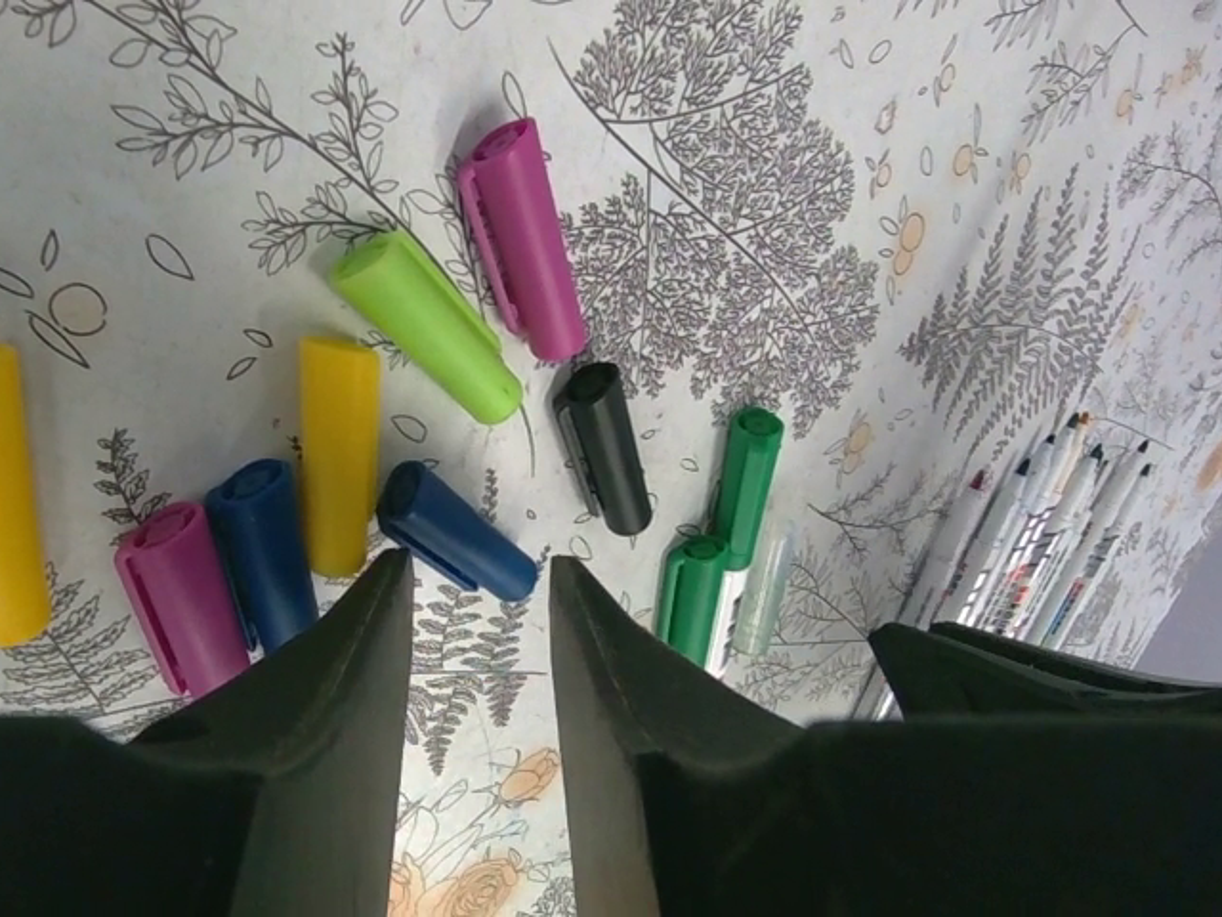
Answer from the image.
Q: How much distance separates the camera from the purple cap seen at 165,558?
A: 12.1 centimetres
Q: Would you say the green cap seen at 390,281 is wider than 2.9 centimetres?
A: No
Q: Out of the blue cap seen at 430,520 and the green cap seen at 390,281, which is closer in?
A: The green cap
